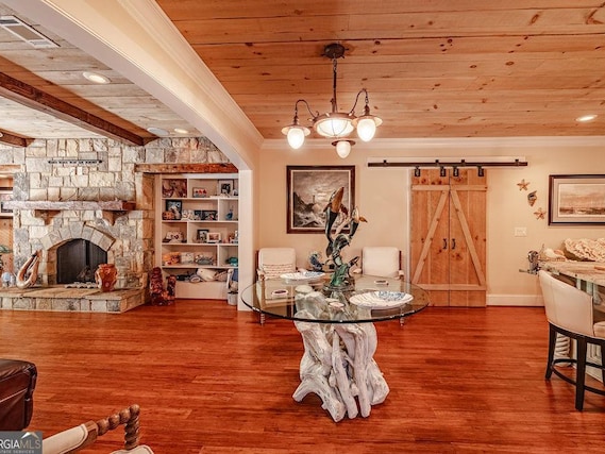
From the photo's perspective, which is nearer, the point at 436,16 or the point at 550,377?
the point at 436,16

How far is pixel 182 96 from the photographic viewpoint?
2310 millimetres

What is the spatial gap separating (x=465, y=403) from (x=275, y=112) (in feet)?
10.1

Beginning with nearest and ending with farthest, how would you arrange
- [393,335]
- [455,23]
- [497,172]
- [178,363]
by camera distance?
[455,23] < [178,363] < [393,335] < [497,172]

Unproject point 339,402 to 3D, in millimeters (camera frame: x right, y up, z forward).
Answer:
(235, -1094, 2075)

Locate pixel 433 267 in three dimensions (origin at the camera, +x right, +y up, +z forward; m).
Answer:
(1.84, -0.57, 4.62)

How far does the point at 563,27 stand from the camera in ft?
6.31

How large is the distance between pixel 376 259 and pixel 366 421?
259 centimetres

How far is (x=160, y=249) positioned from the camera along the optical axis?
521 centimetres

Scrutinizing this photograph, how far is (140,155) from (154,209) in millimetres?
833

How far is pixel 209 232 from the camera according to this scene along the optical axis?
209 inches

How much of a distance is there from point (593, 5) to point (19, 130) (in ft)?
19.3

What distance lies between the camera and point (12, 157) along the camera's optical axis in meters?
4.92

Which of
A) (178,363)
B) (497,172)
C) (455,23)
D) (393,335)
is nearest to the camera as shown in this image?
(455,23)

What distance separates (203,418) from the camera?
2.11 m

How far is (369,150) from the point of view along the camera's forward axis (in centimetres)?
482

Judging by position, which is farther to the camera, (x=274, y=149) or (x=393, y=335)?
(x=274, y=149)

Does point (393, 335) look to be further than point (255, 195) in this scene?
No

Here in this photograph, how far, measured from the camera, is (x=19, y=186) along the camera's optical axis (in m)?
4.93

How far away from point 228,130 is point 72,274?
12.1ft

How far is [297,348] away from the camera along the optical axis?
3.15m

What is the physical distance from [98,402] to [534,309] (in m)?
5.03

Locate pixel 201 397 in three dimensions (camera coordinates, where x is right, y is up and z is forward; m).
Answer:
(-0.70, -1.18, 2.35)
